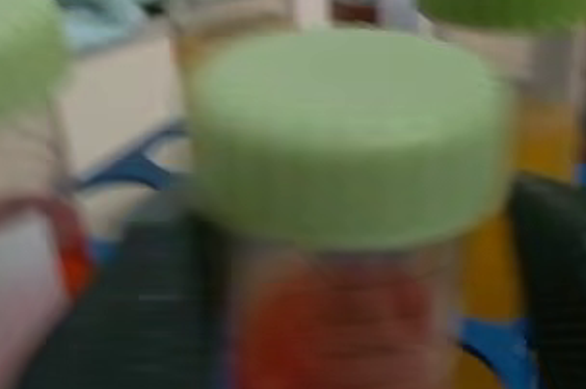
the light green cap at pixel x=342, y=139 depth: 3.0 in.
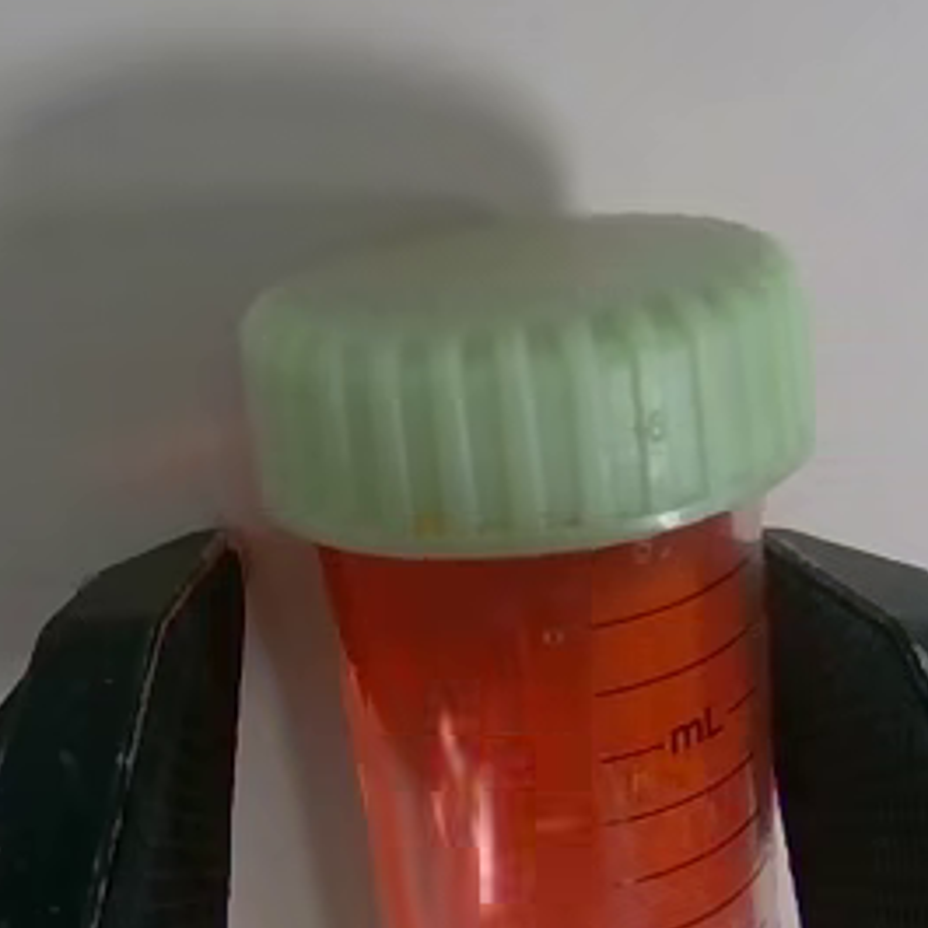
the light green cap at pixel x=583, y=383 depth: 3.1 in.
